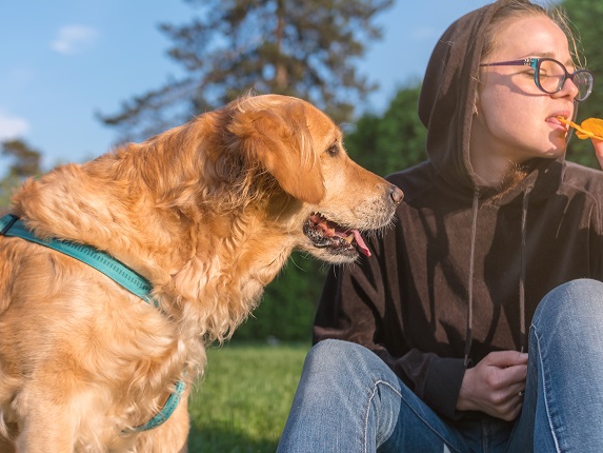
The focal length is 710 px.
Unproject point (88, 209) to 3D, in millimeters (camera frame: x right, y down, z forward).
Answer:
(-760, -62, 2499)

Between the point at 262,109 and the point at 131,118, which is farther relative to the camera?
the point at 131,118

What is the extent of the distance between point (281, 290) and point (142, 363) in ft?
37.0

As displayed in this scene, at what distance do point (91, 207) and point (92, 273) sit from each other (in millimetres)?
251

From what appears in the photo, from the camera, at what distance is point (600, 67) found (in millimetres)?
8176

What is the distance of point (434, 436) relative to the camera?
2510mm

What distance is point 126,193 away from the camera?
256 centimetres

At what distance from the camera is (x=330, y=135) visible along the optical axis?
300 centimetres

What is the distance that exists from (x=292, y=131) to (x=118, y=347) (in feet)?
3.29

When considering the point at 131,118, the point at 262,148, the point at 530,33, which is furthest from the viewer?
the point at 131,118

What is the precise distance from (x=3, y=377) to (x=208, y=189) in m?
0.97

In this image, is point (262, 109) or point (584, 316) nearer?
point (584, 316)

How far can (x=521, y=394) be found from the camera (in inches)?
96.5

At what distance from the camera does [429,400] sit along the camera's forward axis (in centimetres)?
259

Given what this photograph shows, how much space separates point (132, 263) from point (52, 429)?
61 centimetres

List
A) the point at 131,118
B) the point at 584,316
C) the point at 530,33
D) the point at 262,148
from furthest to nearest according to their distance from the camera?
the point at 131,118 > the point at 530,33 > the point at 262,148 > the point at 584,316

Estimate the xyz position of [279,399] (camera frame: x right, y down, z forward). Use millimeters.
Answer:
(-171, 1329, 5444)

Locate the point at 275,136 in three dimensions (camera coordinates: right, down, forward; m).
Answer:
(-0.10, -0.33, 2.57)

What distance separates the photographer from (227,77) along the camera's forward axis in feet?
79.0

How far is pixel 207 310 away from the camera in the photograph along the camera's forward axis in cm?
270

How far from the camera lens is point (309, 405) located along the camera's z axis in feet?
7.19

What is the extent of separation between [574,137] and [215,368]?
453 centimetres

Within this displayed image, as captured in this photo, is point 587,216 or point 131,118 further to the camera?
point 131,118
